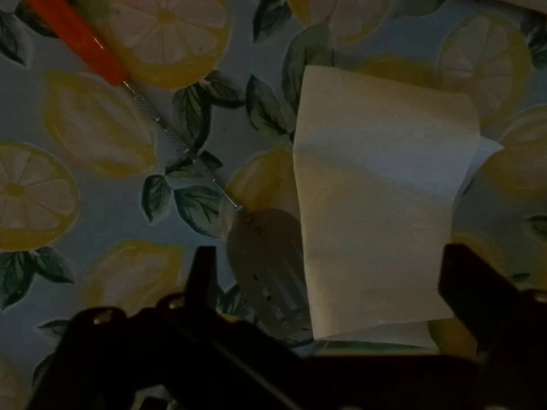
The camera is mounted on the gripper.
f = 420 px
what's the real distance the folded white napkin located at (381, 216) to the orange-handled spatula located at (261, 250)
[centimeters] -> 9.2 centimeters
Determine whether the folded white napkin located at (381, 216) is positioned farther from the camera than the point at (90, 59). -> yes
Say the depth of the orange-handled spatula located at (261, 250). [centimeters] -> 31.0 centimeters
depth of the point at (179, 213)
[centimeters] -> 29.2 centimeters
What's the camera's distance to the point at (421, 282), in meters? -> 0.324 meters
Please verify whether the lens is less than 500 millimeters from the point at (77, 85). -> yes
